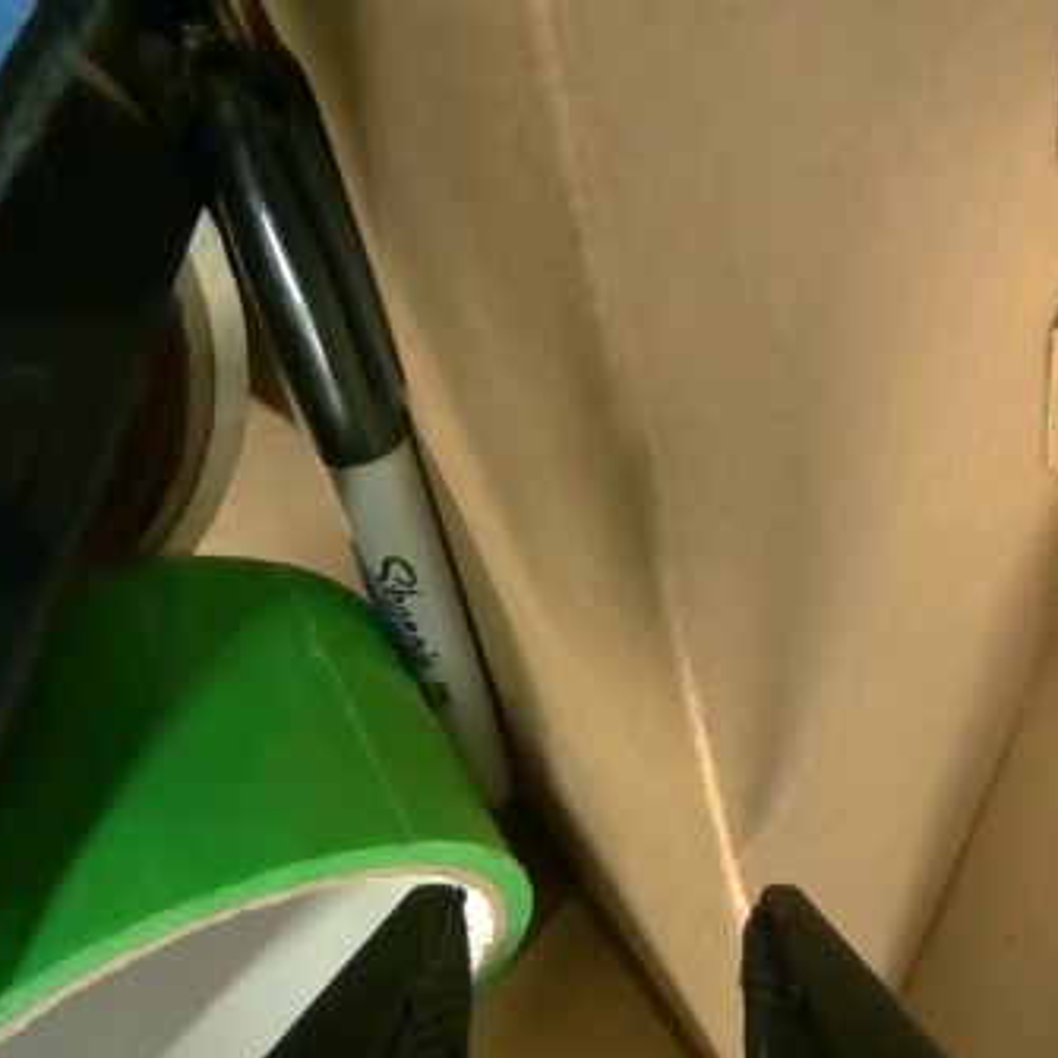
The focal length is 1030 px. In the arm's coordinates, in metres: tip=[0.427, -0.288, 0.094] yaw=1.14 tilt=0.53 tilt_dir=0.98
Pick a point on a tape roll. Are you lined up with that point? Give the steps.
Tape roll: pixel (228, 803)
Going straight down, the gripper lands at: (395, 617)
Offset right in the image ≈ -0.027 m
Offset up in the image ≈ 0.000 m
Image right, in the arm's axes = (cos(yaw), sin(yaw)) = (cos(1.14), sin(1.14)) = (0.418, 0.909)
Image up, in the arm's axes = (-sin(yaw), cos(yaw)) = (-0.909, 0.418)
Move = offset right × image right + offset up × image up = -0.027 × (0.418, 0.909) + 0.000 × (-0.909, 0.418) = (-0.011, -0.025) m
Goal = tip + move = (0.427, -0.288) + (-0.011, -0.025) = (0.416, -0.313) m
Length of the move = √((-0.011)² + (-0.025)²) = 0.027 m
Lined up (within 0.02 m)? 0.027 ≥ 0.02, so no
